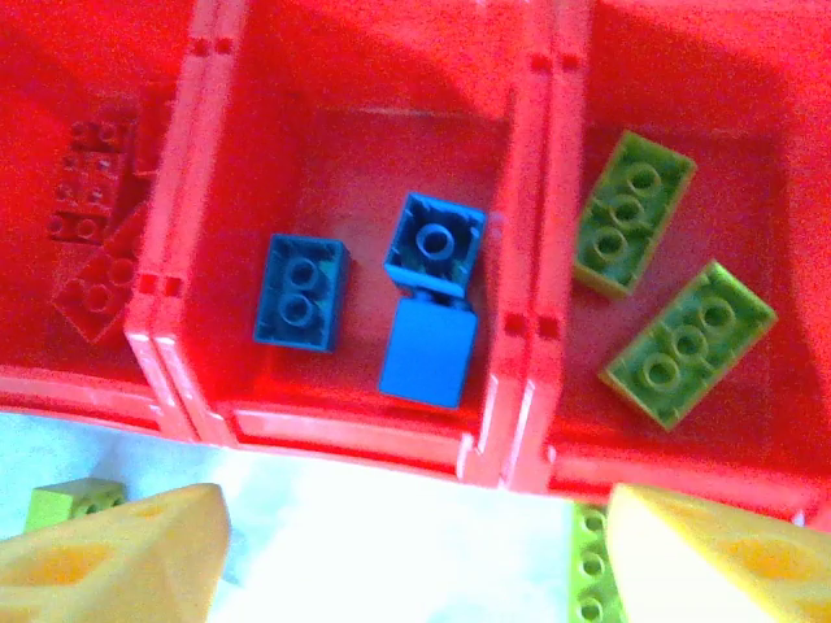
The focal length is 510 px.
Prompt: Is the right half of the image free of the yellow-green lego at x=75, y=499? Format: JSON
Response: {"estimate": "yes"}

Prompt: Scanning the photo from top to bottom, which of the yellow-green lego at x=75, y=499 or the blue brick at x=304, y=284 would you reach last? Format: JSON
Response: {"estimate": "the yellow-green lego"}

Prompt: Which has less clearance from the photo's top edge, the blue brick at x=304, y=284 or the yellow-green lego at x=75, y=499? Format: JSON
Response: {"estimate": "the blue brick"}

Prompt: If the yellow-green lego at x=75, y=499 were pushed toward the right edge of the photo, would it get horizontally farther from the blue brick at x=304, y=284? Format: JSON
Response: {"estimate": "no"}

